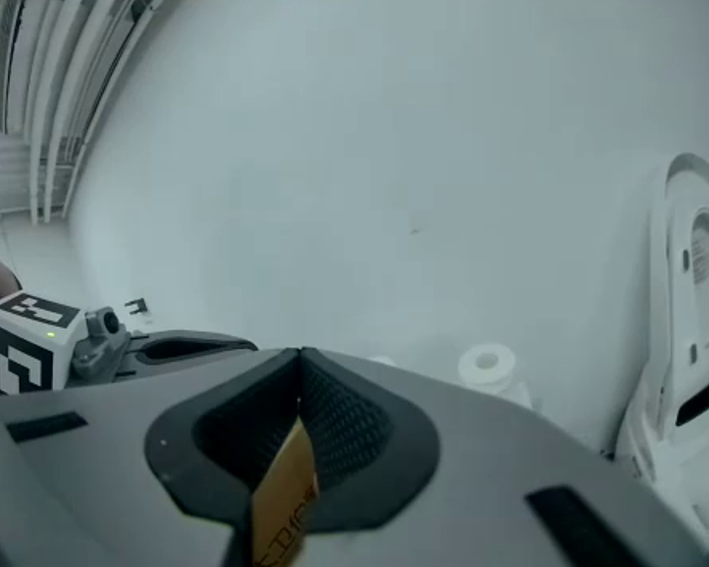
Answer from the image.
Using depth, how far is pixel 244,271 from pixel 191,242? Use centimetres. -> Just about 33.5 cm.
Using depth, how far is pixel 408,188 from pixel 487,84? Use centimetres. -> Just about 31.8 cm.
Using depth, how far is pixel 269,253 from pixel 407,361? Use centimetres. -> Just about 54.4 cm.
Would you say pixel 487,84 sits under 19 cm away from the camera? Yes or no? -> No
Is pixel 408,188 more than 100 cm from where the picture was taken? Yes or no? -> No
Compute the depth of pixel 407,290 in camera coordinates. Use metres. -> The depth is 0.660 m.
